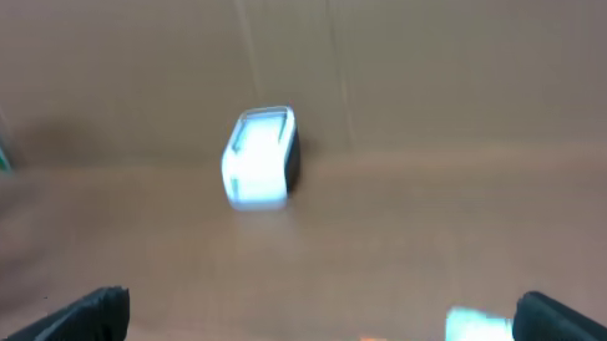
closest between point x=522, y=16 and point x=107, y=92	Point x=522, y=16
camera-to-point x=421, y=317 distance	32 cm
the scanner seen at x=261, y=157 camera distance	54 cm
